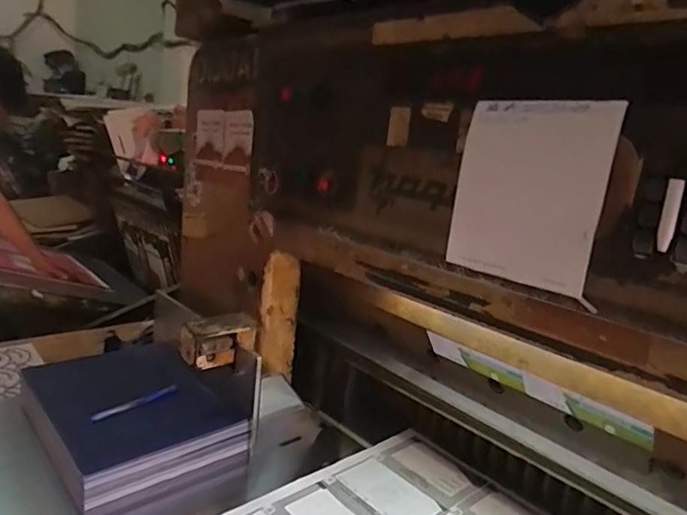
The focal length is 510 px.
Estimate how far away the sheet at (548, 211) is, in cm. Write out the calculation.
Opposite edges: (554, 100), (510, 281)
True span: about 15.8 cm
Span in the image = sqrt((554 - 510)^2 + (281 - 100)^2) = 186 px
Distance = focal length * true span / span in the image = 510 * 15.8 / 186 = 43.3 cm
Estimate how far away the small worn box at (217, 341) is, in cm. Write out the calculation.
Opposite edges: (178, 347), (256, 335)
True span: about 12.9 cm
Span in the image = sqrt((256 - 178)^2 + (347 - 335)^2) = 79 px
Distance = focal length * true span / span in the image = 510 * 12.9 / 79 = 83.3 cm
